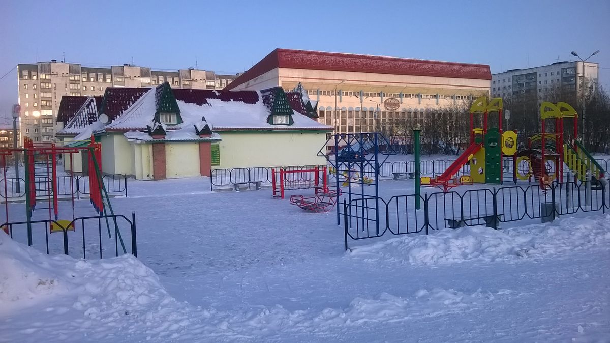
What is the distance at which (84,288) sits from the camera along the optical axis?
684 centimetres

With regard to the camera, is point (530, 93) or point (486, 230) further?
point (530, 93)

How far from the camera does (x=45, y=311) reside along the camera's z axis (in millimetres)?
6176

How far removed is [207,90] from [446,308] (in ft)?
121

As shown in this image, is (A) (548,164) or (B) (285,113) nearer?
(A) (548,164)

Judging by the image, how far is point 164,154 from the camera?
31.5 meters

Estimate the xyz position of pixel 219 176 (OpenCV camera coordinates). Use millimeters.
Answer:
(-5404, 305, 31047)

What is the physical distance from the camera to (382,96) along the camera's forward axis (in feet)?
254

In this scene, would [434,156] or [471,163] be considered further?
[434,156]

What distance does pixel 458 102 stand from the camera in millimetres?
78500

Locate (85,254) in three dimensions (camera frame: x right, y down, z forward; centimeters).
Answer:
(-445, 167, 996)

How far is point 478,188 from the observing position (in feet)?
74.6

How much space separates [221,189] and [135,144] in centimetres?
1014

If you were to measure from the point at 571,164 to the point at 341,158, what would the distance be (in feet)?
45.9

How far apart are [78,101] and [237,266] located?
1786 inches

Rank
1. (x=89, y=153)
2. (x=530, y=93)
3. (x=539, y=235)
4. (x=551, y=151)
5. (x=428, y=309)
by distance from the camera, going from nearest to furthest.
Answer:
(x=428, y=309) < (x=539, y=235) < (x=89, y=153) < (x=551, y=151) < (x=530, y=93)

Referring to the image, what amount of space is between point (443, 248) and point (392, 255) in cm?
96

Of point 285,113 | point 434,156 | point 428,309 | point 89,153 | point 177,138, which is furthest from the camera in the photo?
point 434,156

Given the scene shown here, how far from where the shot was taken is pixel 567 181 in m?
14.6

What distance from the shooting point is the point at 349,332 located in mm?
5711

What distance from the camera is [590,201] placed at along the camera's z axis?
15117mm

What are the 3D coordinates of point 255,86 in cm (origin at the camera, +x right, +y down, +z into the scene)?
(-753, -1299, 7550)

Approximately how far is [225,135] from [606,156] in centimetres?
2955
